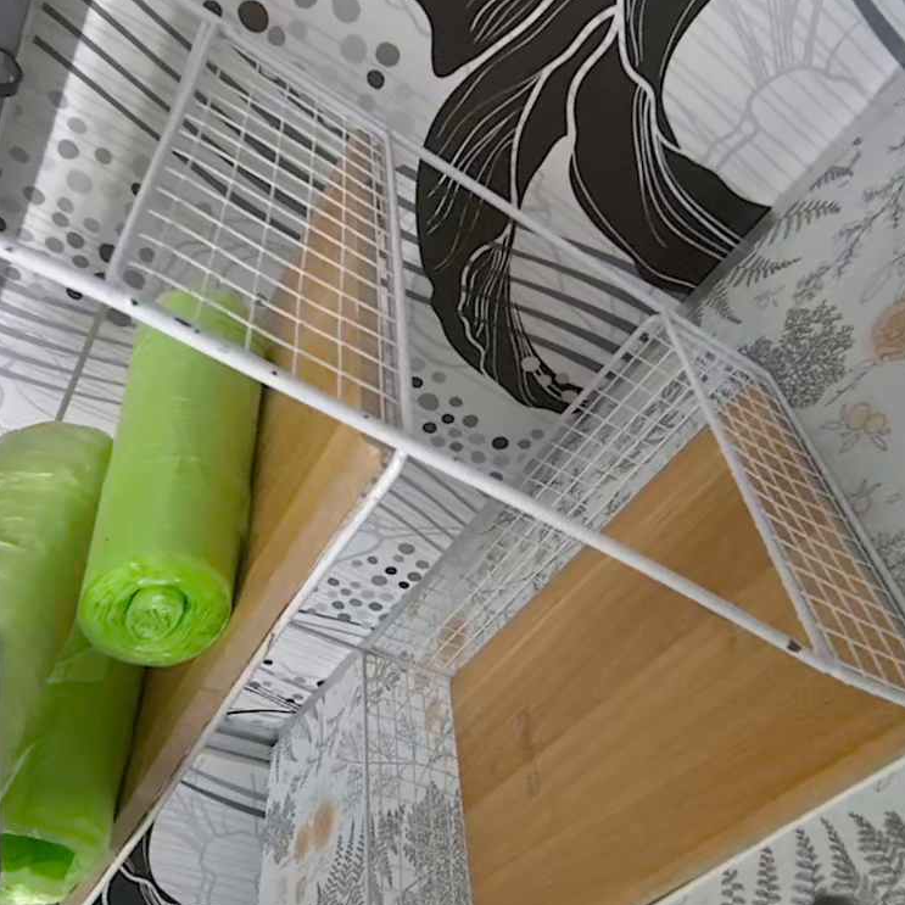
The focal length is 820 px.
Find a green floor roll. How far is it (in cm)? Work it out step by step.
Pixel: (157, 591)
Opposite edges: (105, 489), (248, 515)
Size in the image = sqrt((248 - 105)^2 + (515 - 489)^2) = 145 px
Physical size ≈ 4.5 cm
Depth = focal length * physical size / size in the image = 820 * 4.5 / 145 = 25.4 cm
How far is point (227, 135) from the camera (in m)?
0.481
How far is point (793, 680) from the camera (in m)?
0.350
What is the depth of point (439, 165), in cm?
48.3
